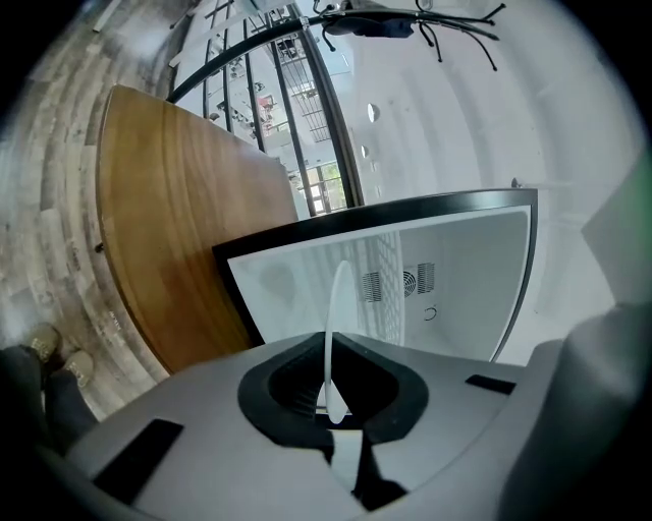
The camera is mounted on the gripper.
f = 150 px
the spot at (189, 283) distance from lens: 0.148 m
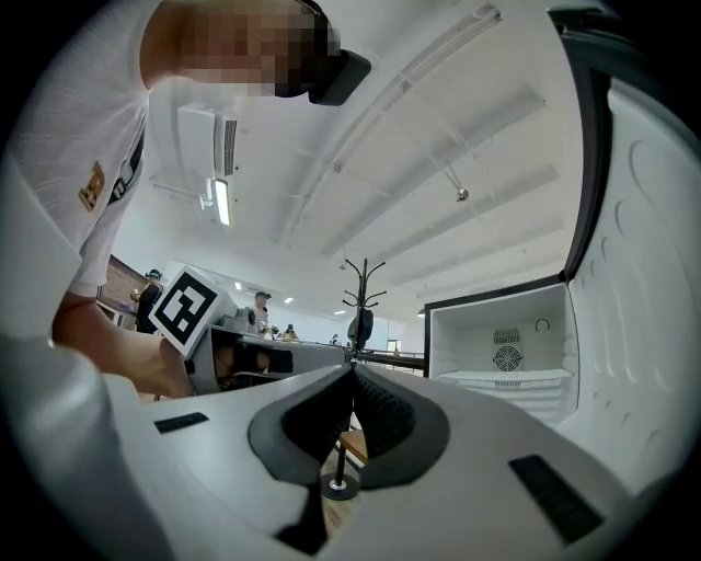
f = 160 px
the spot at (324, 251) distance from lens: 4.653 m
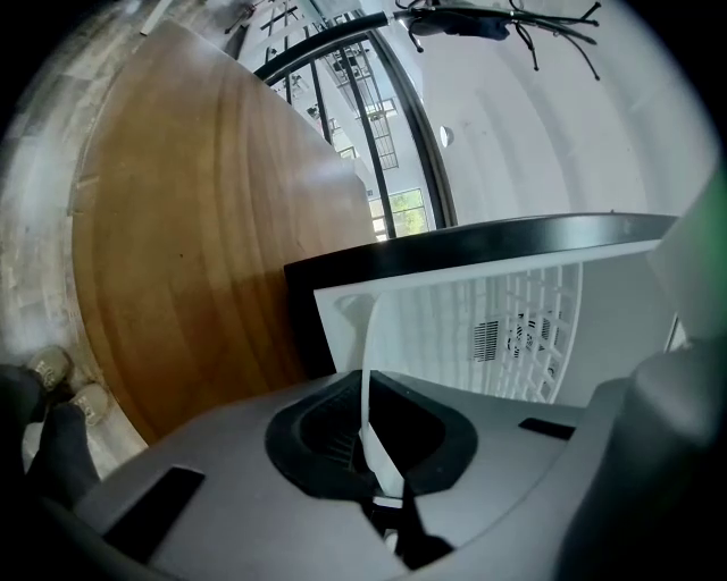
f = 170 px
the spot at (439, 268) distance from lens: 0.084 m
